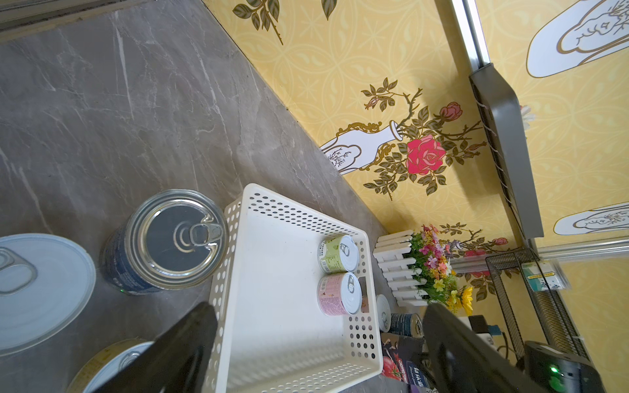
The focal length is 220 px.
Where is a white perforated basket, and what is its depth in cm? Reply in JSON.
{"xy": [285, 348], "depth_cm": 36.5}
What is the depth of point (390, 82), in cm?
50.7
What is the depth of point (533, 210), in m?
0.471
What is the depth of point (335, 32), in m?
0.460
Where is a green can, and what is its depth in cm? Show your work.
Pixel: (337, 254)
Opposite edges: (318, 259), (358, 251)
Apparent size = √((358 − 318)² + (259 − 251)²) = 41 px
Actual size ≈ 9.2 cm
Distance from the camera = focal length × actual size / apparent size = 220 × 9.2 / 41 = 49.4 cm
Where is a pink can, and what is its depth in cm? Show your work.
Pixel: (339, 292)
Opposite edges: (317, 295), (361, 292)
Apparent size = √((361 − 317)² + (295 − 292)²) = 44 px
Actual size ≈ 9.4 cm
Distance from the camera = focal length × actual size / apparent size = 220 × 9.4 / 44 = 47.0 cm
